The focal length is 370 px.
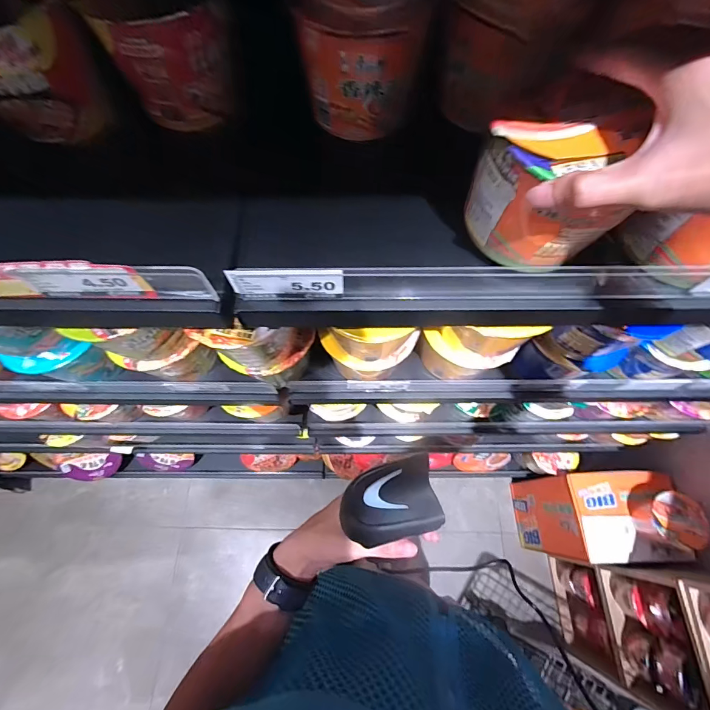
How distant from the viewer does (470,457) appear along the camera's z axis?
1220 millimetres

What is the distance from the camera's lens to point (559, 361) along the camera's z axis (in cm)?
48.4

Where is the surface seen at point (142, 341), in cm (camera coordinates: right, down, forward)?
(-23.2, -1.5, 40.5)

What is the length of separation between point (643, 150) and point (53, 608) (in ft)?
6.25

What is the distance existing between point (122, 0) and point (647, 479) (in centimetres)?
140.4

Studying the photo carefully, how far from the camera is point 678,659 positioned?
2.768 feet

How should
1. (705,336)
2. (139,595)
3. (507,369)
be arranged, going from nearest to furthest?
(705,336) < (507,369) < (139,595)

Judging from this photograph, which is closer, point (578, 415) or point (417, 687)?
point (417, 687)

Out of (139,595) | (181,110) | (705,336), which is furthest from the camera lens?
(139,595)

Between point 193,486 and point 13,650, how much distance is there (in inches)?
29.57

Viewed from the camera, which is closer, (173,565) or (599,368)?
(599,368)

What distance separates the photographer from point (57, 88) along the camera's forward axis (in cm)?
34.0

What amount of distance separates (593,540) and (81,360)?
3.984 feet

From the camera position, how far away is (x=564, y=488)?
1.07 meters

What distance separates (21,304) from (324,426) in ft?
1.85

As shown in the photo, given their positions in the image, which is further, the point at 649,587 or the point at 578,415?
the point at 649,587

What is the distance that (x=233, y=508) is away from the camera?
138.6 centimetres

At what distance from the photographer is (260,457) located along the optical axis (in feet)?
4.11

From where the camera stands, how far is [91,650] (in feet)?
4.03

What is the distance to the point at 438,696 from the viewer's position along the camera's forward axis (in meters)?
0.29

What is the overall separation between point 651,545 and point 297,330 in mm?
1137

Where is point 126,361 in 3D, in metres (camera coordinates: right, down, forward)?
(-0.293, 0.008, 0.477)

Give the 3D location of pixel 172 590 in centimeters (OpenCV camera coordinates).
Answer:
(-62.8, 81.0, 127.6)
